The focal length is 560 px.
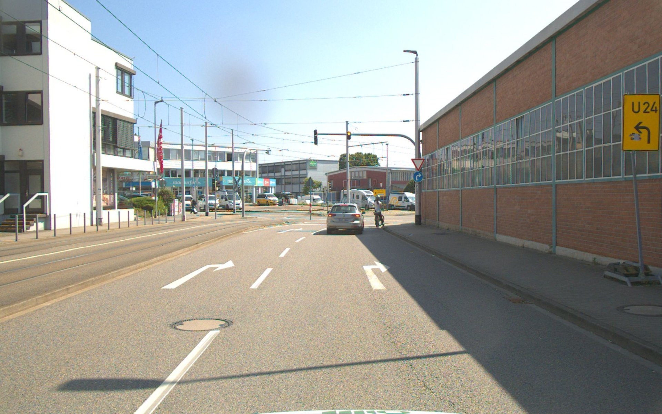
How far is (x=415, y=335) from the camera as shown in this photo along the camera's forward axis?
6.65 m

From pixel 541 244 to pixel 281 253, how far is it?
747 centimetres

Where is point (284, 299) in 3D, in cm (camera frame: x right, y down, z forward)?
(-83, 147, 901)

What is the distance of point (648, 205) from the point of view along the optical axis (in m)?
9.98

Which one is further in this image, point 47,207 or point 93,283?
point 47,207

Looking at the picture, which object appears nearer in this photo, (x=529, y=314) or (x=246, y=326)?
(x=246, y=326)

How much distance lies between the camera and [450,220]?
2615 cm

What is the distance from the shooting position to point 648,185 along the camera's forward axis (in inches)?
392

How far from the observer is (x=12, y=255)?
15383 millimetres

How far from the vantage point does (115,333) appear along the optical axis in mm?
6675

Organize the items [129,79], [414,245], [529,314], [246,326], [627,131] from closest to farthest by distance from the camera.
[246,326], [529,314], [627,131], [414,245], [129,79]

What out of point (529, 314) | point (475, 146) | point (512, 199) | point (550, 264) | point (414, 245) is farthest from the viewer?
point (475, 146)

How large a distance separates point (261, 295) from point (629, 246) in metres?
7.09

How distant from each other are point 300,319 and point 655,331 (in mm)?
4209

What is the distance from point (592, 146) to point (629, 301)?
17.2ft

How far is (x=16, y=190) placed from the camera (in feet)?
96.8

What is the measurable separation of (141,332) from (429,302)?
433cm

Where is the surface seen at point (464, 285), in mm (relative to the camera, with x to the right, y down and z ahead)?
(2426, 1470, 10522)

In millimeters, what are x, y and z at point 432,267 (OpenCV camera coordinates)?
(2302, 1459, 13359)

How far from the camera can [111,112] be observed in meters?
38.3

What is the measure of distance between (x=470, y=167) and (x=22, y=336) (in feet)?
60.9

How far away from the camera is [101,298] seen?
352 inches

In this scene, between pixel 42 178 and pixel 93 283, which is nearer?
pixel 93 283
